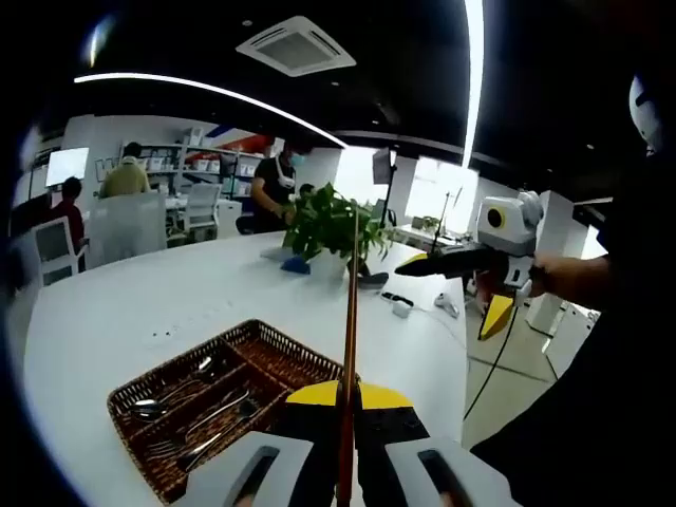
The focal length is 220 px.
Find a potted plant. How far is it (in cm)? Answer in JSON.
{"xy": [322, 224], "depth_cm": 68.6}
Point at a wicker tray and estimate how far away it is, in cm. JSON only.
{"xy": [266, 363], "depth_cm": 37.8}
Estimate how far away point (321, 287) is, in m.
0.758
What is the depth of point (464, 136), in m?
3.369
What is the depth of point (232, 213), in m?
2.700
